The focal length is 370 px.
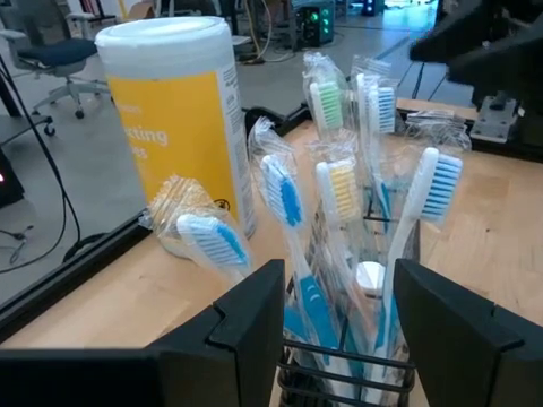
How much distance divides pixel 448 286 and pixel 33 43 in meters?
3.69

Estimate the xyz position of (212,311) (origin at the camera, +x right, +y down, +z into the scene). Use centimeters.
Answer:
(-1.2, 2.1, 7.3)

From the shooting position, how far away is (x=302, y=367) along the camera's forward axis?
0.19 metres

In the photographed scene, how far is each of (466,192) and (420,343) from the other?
41.1 centimetres

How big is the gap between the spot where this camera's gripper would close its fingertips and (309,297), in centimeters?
6.7

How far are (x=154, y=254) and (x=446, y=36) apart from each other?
0.34 metres

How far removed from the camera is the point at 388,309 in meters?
0.17

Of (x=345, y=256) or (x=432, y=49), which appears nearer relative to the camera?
(x=345, y=256)

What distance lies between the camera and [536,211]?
39.4cm

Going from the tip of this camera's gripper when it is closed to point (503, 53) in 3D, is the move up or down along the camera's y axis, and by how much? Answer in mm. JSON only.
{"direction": "up", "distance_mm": 109}

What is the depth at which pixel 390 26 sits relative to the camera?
15.800 ft

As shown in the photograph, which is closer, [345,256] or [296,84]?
[345,256]

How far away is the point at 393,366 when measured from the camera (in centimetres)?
17.1

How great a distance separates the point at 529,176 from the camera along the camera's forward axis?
0.45 metres

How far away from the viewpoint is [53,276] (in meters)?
0.36

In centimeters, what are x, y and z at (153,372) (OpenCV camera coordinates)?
(-1.2, 1.7, 3.7)

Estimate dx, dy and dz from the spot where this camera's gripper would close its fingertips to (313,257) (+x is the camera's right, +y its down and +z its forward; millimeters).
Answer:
(0, 5, 62)

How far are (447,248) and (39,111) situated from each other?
3696 millimetres

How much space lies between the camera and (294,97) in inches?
123.42

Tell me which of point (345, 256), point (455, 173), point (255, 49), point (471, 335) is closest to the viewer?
point (471, 335)

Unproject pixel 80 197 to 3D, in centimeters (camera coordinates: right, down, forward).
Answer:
(-104.4, -3.4, 210.8)

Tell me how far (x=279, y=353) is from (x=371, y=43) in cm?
466.5

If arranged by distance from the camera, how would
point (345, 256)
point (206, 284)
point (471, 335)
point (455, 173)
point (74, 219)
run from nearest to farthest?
point (471, 335) → point (455, 173) → point (345, 256) → point (206, 284) → point (74, 219)

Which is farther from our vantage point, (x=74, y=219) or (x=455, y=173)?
(x=74, y=219)

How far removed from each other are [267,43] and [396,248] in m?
4.59

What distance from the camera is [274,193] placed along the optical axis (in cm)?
14.0

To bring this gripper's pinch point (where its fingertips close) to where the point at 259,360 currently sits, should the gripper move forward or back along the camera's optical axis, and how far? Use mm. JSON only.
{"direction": "back", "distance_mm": 33}
